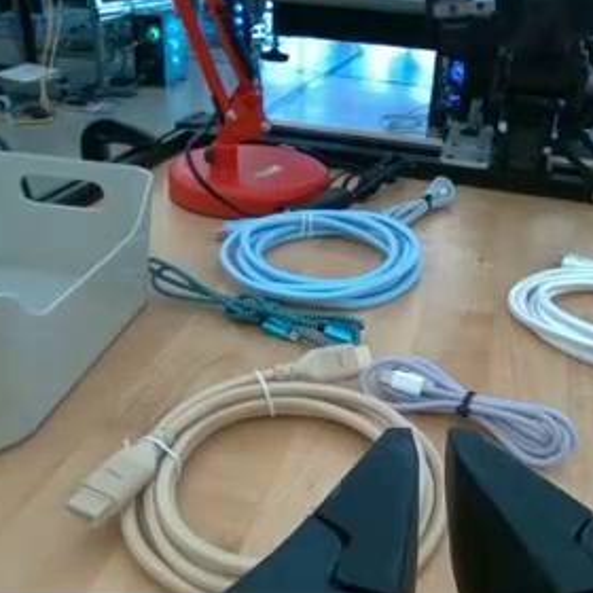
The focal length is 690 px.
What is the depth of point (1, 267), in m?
0.46
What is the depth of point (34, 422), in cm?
32.2
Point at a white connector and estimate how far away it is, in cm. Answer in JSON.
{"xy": [119, 479], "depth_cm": 27.3}
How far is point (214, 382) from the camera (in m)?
0.38
